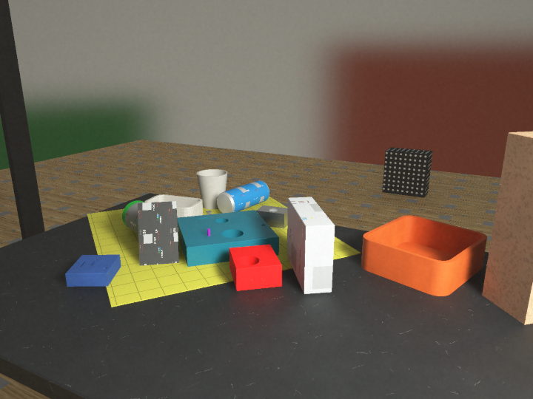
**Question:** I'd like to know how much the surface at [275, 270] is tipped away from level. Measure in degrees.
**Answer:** 90

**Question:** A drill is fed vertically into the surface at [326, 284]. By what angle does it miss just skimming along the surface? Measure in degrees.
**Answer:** 0

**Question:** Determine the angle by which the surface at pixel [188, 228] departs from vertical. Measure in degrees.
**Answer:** 90

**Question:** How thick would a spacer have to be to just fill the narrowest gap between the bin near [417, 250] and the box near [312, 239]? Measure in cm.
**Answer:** 7

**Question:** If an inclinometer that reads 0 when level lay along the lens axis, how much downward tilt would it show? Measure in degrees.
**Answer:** 17

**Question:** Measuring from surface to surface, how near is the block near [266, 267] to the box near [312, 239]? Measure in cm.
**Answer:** 3

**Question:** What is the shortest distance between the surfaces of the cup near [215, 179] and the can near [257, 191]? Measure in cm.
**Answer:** 1

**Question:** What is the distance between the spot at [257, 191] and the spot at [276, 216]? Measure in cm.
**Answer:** 14

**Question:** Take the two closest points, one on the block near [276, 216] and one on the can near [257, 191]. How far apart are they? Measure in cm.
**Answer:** 6

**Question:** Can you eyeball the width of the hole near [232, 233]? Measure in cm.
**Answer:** 4

